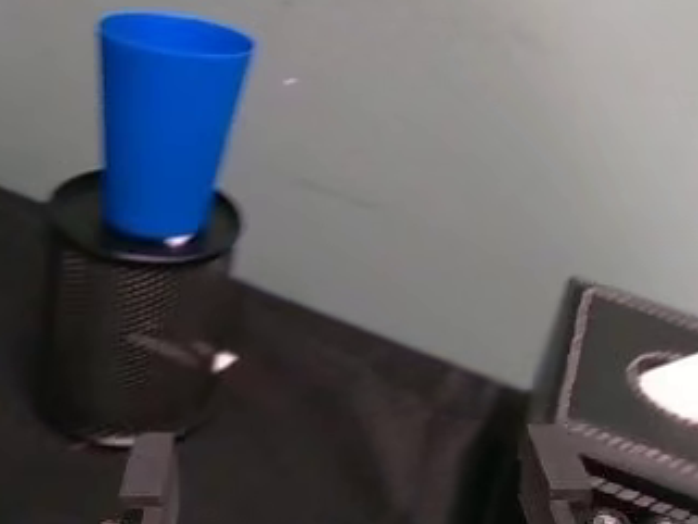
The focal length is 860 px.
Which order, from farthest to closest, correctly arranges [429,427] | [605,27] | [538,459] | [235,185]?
[235,185] > [605,27] > [429,427] > [538,459]

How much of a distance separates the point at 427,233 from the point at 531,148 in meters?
0.12

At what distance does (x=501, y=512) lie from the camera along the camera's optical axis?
0.32 metres

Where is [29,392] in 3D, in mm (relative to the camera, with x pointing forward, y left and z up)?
(395, 149, -61)

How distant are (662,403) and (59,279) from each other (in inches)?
9.45

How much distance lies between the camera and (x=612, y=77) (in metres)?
0.65

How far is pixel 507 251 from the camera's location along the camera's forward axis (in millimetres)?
740

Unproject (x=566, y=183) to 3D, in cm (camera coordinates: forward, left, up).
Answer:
(69.7, -17.4, 6.4)

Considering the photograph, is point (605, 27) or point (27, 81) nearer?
point (605, 27)

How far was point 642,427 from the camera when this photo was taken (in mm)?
312

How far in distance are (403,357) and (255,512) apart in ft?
0.49

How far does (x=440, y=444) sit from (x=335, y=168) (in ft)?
1.27

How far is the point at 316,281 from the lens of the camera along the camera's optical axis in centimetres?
82.6

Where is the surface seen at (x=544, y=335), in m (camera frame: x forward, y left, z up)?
(0.759, -0.167, -0.062)

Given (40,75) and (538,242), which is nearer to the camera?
(538,242)

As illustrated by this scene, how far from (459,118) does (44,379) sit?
0.43m

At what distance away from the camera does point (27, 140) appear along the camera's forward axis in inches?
35.28

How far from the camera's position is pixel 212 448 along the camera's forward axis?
15.31 inches

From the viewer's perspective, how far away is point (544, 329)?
2.479 feet

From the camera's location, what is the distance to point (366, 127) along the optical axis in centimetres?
74.2

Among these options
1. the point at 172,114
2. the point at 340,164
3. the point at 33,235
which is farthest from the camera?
the point at 340,164

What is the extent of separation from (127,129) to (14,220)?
23.7 centimetres

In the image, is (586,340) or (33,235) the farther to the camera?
(33,235)
